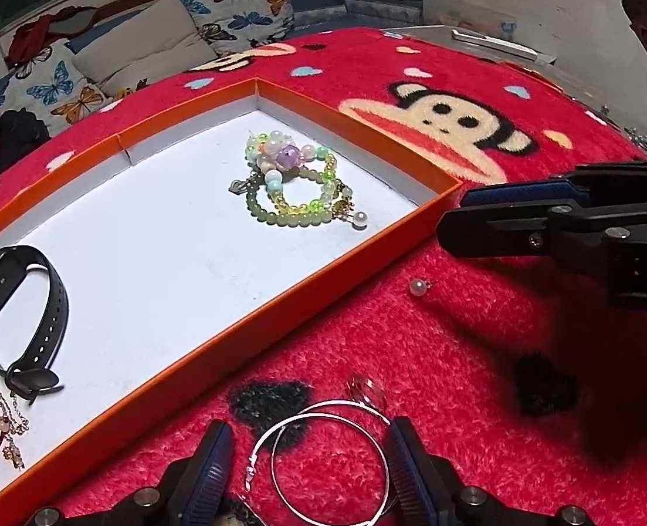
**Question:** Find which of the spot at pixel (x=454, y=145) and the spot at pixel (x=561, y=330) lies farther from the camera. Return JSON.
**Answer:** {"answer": "spot at pixel (x=454, y=145)"}

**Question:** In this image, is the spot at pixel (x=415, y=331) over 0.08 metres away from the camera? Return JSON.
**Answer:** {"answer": true}

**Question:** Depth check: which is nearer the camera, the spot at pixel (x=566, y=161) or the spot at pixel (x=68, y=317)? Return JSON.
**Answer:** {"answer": "spot at pixel (x=68, y=317)"}

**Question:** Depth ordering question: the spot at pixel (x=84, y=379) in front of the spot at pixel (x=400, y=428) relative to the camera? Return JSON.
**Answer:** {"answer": false}

